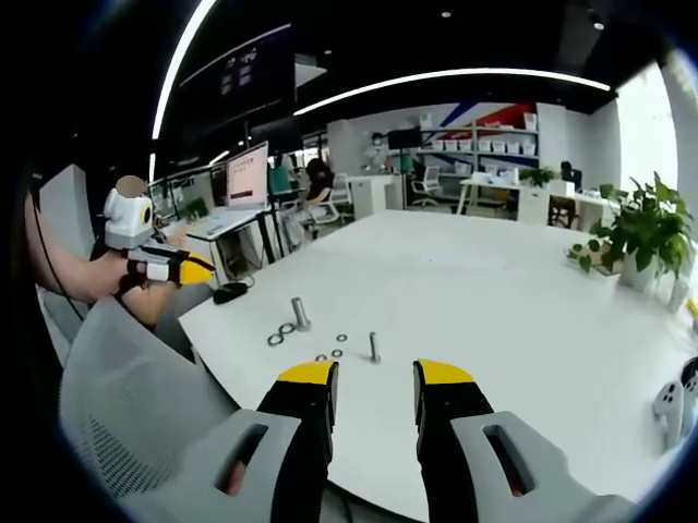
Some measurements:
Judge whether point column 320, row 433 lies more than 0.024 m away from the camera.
yes
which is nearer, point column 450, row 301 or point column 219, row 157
That would be point column 450, row 301.
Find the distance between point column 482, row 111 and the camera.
Roughly 3.979 m.
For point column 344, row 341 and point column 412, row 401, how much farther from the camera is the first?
Around 0.128 m, I think.
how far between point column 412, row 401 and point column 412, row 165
That's roughly 4.301 m.
